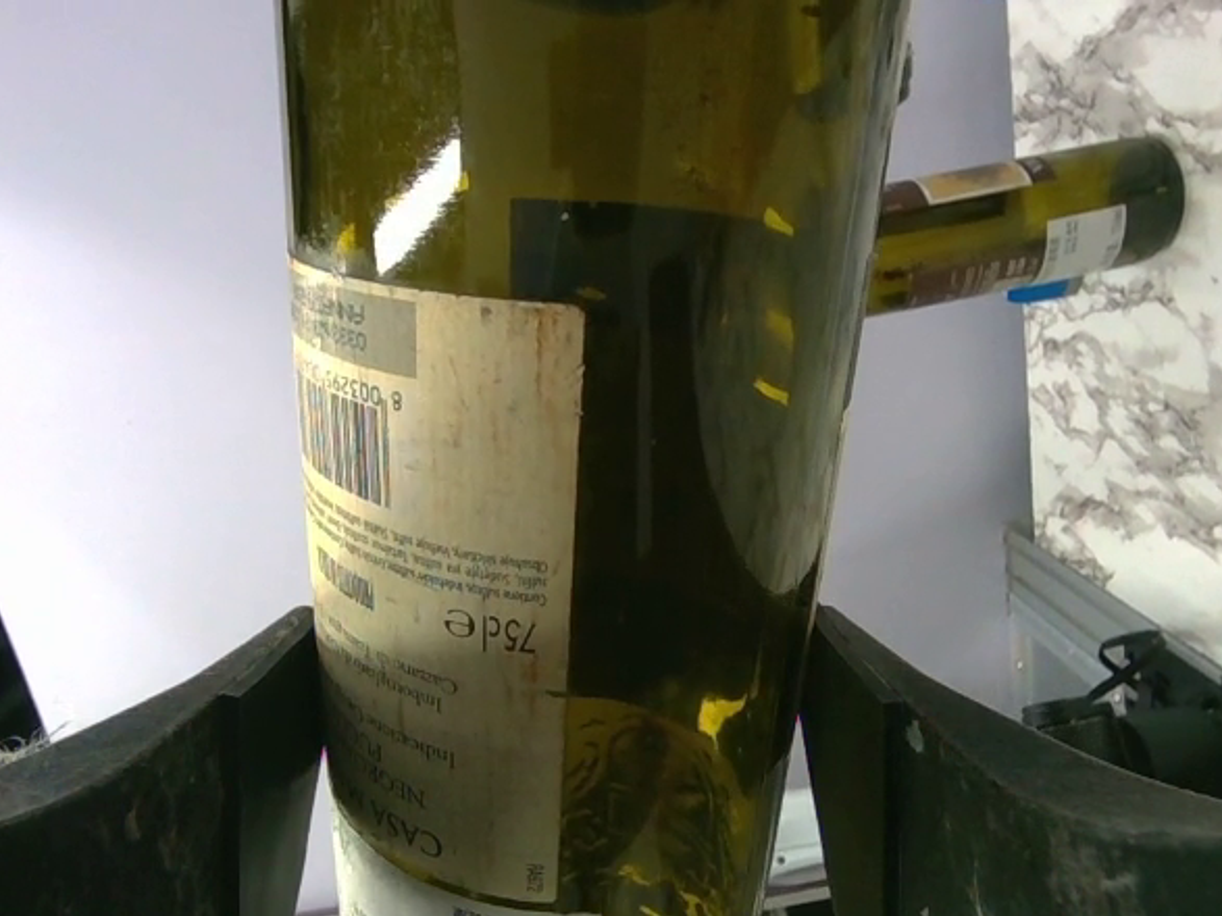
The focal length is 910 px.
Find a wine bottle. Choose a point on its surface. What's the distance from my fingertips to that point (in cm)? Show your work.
Where the fingertips would meet: at (572, 620), depth ≈ 14.9 cm
Wine bottle: at (583, 167), depth ≈ 8.4 cm
Ahead = object depth - fingertip depth = 8.4 - 14.9 = -6.5 cm
Right of the fingertips ≈ 0.3 cm
Down from the fingertips ≈ -5.0 cm
Total distance = √(ahead² + right² + down²) = √((-6.5)² + 0.3² + (-5.0)²) = 8.2 cm
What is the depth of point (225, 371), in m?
0.74
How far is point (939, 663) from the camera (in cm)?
86.1
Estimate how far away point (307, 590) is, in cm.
80.8
